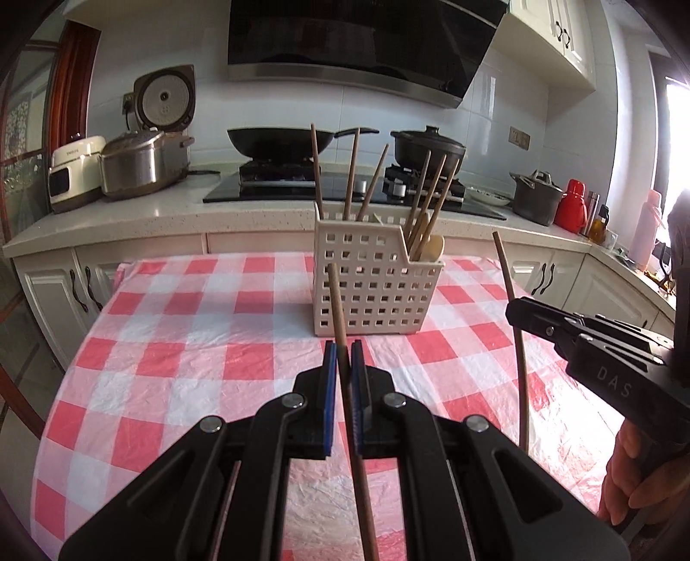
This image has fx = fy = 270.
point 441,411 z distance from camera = 23.9 cm
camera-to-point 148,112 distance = 61.3 cm
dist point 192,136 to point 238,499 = 112.0 cm
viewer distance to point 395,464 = 18.8 cm
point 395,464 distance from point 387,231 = 22.0 cm
